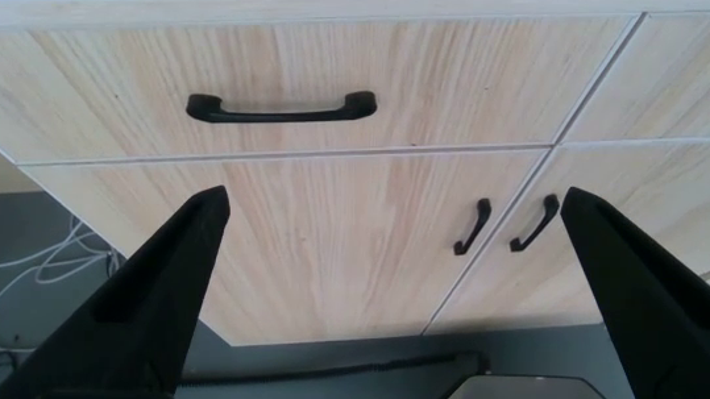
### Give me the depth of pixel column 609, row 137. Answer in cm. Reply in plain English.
Relative to the camera, pixel column 609, row 137 sits at a depth of 36.5 cm.

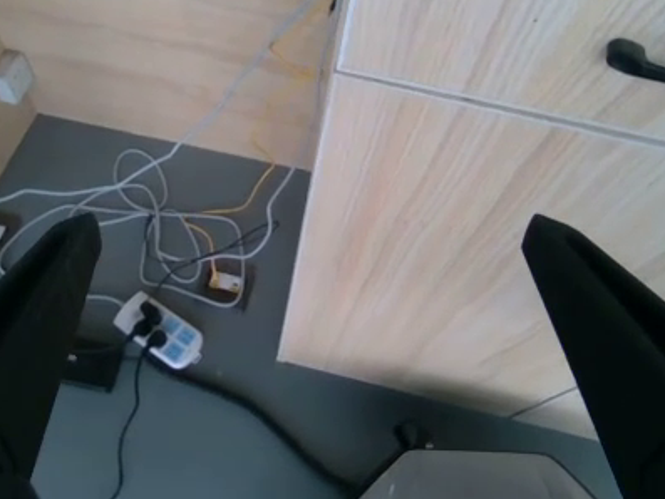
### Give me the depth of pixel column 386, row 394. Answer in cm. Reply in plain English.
Relative to the camera, pixel column 386, row 394 sits at a depth of 101.8 cm.

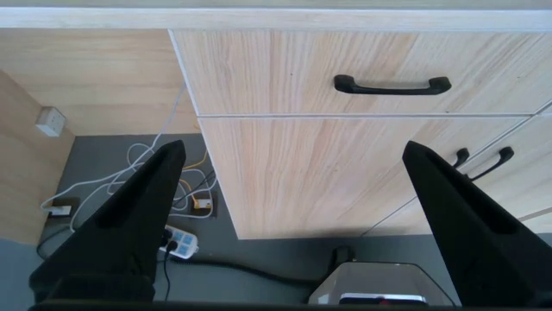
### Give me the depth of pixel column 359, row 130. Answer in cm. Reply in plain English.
Relative to the camera, pixel column 359, row 130 sits at a depth of 39.6 cm.

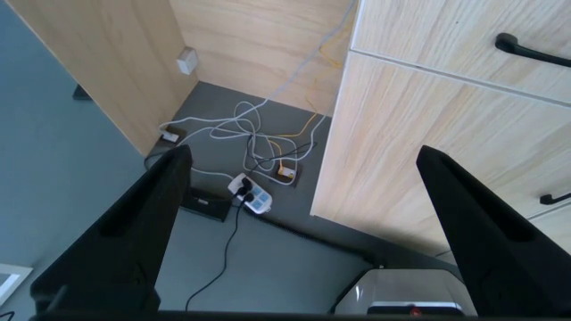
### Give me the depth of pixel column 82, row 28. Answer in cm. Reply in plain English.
Relative to the camera, pixel column 82, row 28 sits at a depth of 75.9 cm.

